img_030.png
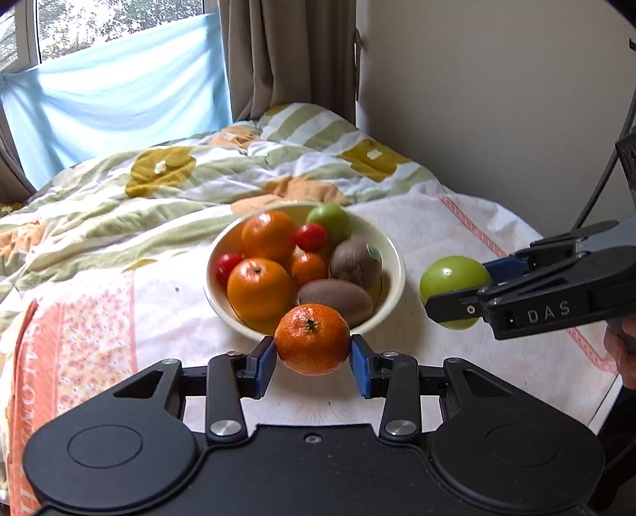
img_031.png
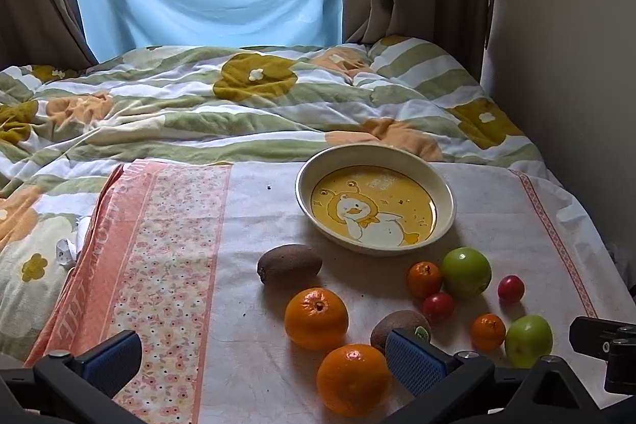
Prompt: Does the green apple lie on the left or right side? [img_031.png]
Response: right

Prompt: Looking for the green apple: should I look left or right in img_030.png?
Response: right

